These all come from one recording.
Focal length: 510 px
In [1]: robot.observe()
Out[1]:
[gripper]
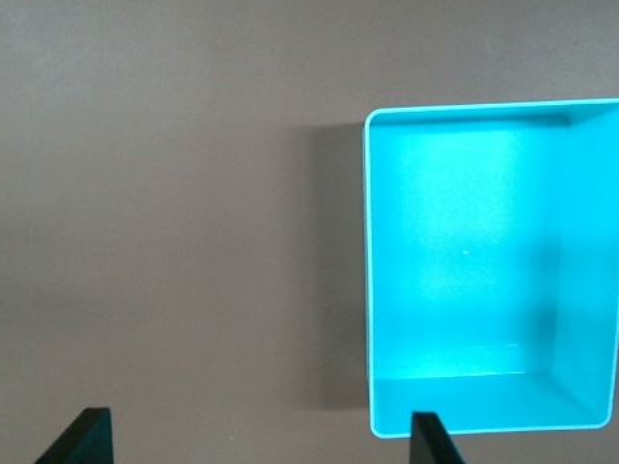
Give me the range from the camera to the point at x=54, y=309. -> 57.7 centimetres
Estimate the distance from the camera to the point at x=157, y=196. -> 55.5 centimetres
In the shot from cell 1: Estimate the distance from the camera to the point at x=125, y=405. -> 60.2 centimetres
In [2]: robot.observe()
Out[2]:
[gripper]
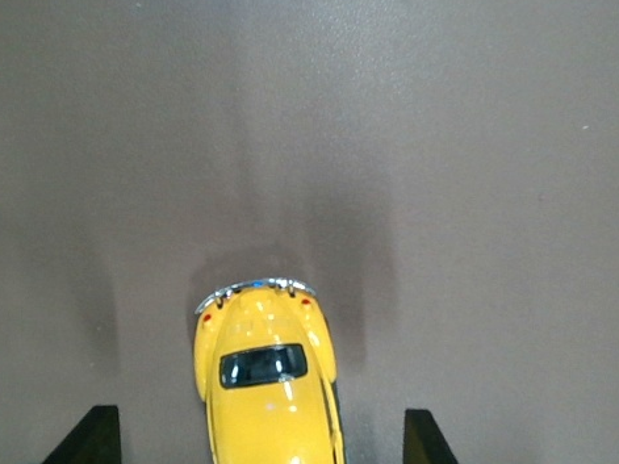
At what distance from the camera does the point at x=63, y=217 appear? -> 17.2 centimetres
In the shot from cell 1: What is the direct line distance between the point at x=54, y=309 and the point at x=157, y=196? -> 18.2 centimetres
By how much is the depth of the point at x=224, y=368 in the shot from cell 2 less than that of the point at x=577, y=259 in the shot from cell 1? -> 38.9 centimetres
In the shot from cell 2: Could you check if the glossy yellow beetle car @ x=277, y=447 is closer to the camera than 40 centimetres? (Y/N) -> Y
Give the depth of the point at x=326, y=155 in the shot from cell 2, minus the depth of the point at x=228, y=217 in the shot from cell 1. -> -38.1 centimetres
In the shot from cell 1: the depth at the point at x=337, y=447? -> 61.7 centimetres
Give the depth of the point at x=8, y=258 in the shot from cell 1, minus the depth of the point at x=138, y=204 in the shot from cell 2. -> 39.0 centimetres
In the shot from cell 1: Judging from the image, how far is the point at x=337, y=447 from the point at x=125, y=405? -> 26.1 centimetres
